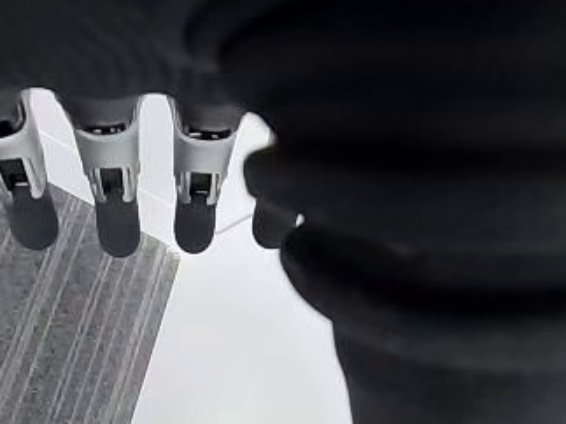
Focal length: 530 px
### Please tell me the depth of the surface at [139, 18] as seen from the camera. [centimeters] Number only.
6.3

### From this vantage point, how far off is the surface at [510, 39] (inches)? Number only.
1.8

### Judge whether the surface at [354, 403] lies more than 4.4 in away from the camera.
no

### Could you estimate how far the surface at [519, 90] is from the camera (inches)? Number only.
1.8

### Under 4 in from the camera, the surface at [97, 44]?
yes

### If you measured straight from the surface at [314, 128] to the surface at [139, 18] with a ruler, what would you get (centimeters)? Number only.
2.5

